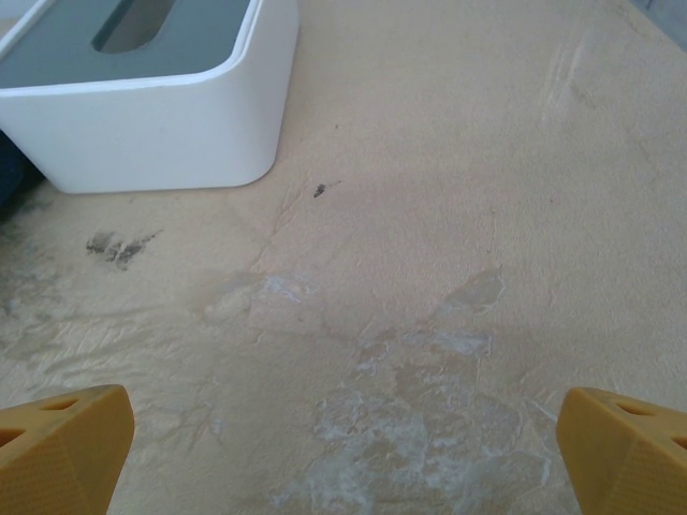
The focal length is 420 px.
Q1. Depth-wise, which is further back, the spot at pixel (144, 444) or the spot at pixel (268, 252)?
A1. the spot at pixel (268, 252)

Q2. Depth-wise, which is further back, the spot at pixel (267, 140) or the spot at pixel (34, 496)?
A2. the spot at pixel (267, 140)

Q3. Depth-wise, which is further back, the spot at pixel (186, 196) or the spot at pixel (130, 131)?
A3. the spot at pixel (186, 196)

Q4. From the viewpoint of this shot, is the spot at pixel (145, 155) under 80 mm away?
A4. nope

